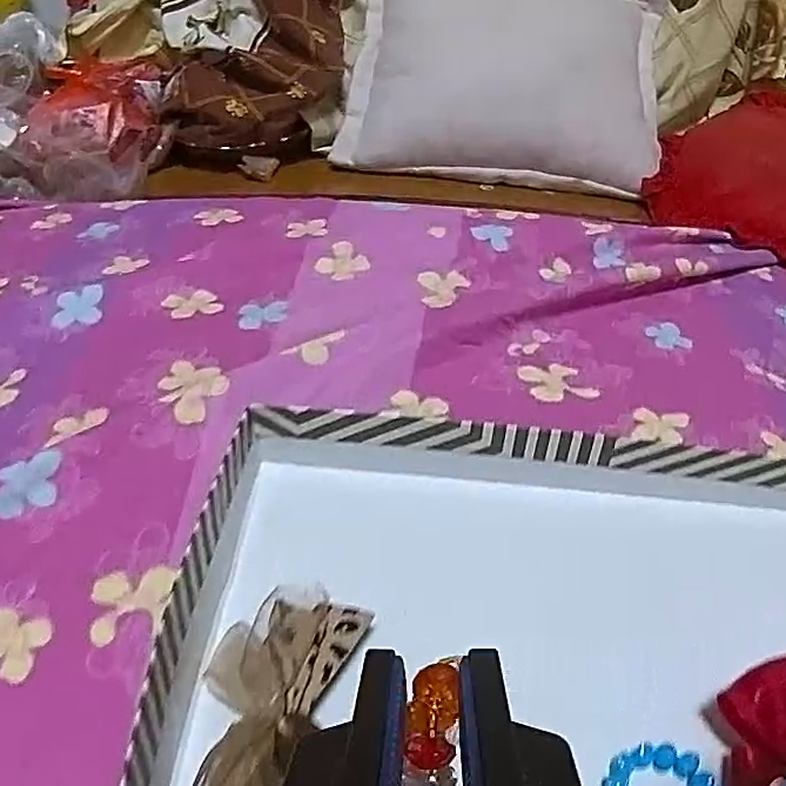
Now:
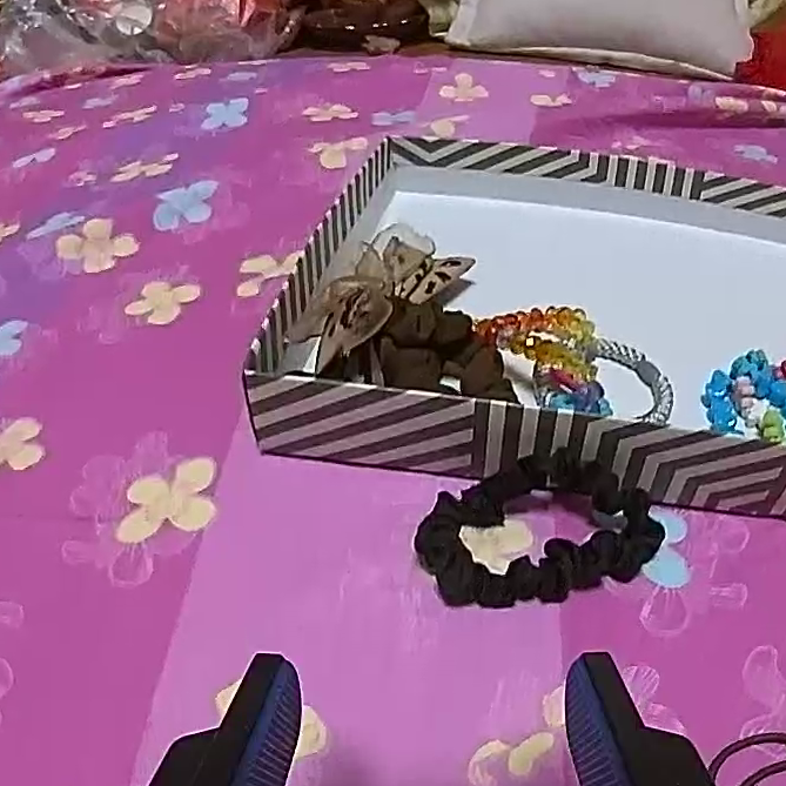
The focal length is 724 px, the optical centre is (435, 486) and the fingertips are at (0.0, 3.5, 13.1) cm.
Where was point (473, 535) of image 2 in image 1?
out of view
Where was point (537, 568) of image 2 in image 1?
out of view
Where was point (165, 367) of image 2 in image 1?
[26, 753]
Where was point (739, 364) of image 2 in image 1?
[642, 753]
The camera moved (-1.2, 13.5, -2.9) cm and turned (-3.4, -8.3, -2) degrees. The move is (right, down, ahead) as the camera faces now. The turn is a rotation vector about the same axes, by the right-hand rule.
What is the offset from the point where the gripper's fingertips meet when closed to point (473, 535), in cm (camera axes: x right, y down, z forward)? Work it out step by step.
In image 1: out of view, so can't triangulate
Depth: about 23.0 cm
Right of the camera = (x - centre x) * depth / focal length = (473 - 435) * 23.0 / 724 = 1.2 cm
Down from the camera = (y - centre y) * depth / focal length = (535 - 486) * 23.0 / 724 = 1.6 cm
From the fingertips = (right, down, depth) - fingertips = (1.2, 1.6, 23.0) - (0.0, 3.5, 13.1) = (1.2, -1.9, 9.9) cm
Is that point where the fingertips would close? no
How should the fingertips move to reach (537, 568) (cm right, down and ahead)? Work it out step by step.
In image 1: out of view, so can't triangulate
Depth: about 21.1 cm
Right of the camera = (x - centre x) * depth / focal length = (537 - 435) * 21.1 / 724 = 3.0 cm
Down from the camera = (y - centre y) * depth / focal length = (568 - 486) * 21.1 / 724 = 2.4 cm
From the fingertips = (right, down, depth) - fingertips = (3.0, 2.4, 21.1) - (0.0, 3.5, 13.1) = (3.0, -1.1, 8.0) cm
Is that point where the fingertips would close? no
